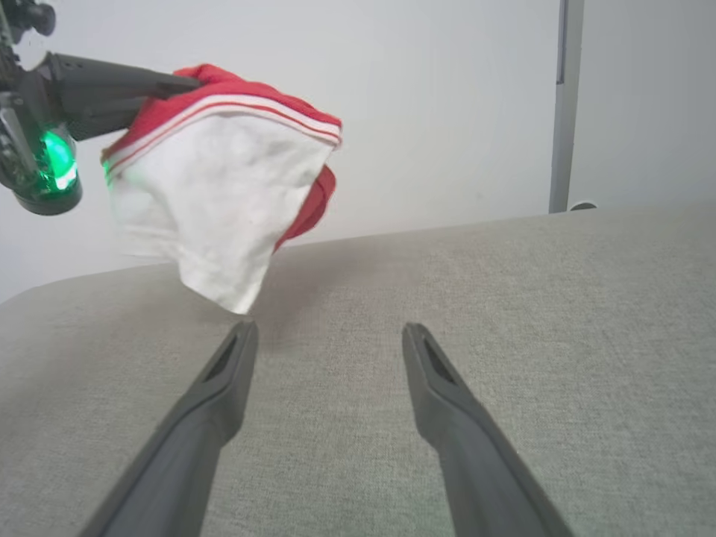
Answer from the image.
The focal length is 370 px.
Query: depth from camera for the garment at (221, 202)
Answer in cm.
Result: 20.8 cm
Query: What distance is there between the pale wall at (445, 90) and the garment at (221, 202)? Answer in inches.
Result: 16.2 in
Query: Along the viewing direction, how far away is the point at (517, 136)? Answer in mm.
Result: 528 mm
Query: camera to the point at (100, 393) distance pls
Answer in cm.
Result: 26.1 cm
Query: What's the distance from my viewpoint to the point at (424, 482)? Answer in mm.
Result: 171 mm
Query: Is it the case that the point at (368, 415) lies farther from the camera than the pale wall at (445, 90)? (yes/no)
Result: No
